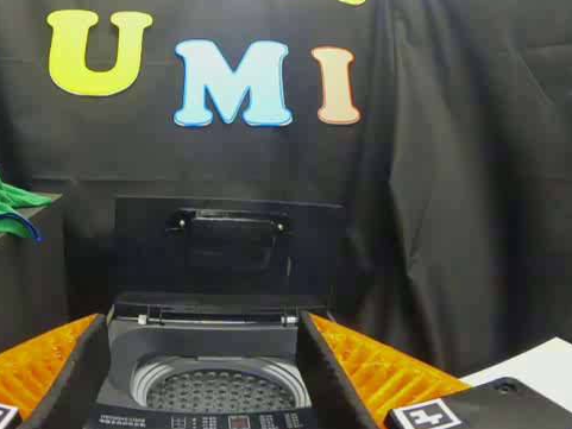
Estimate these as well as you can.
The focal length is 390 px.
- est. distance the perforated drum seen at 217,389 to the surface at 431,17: 1337 mm.
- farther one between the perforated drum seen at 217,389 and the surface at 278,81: The surface at 278,81.
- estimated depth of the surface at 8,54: 811 mm.
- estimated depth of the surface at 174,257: 586 mm.
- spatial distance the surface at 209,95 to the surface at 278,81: 225 mm.
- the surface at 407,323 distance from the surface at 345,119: 772 mm.
